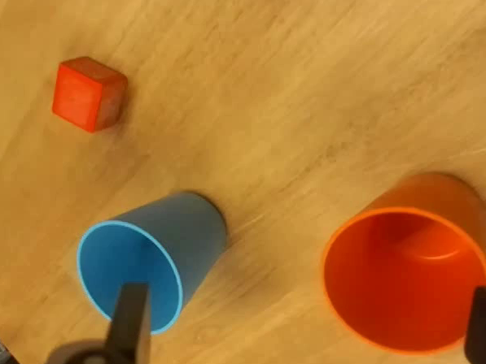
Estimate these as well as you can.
### If tape were laid horizontally from the left edge of the picture, which would it reach using less tape, the blue cup near (177,256) or the orange cup near (408,254)?
the blue cup

### In OpenGL-style texture coordinates with v = 0 at the bottom of the image, which has the smaller v, the red block near (89,84) or the blue cup near (177,256)?
the blue cup

### Sweeping across the picture rightward, which of the red block near (89,84) or the blue cup near (177,256) gets touched last?
the blue cup

### If this photo were rotated 180 degrees, which would then sit nearer the bottom edge, the orange cup near (408,254) or the red block near (89,84)?
the red block

